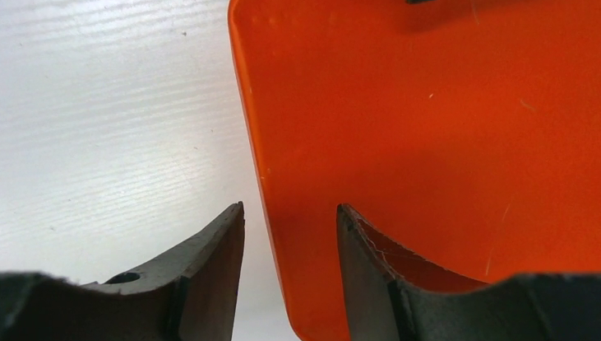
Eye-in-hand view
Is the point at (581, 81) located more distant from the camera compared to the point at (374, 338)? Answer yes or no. Yes
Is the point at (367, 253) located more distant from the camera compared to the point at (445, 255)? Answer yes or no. No
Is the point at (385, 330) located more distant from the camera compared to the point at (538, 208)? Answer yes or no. No
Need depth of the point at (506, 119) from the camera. Roughly 0.17 meters
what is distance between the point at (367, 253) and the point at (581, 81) Roughly 0.16 meters
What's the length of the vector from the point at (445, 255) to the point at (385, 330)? Roughly 0.13 meters
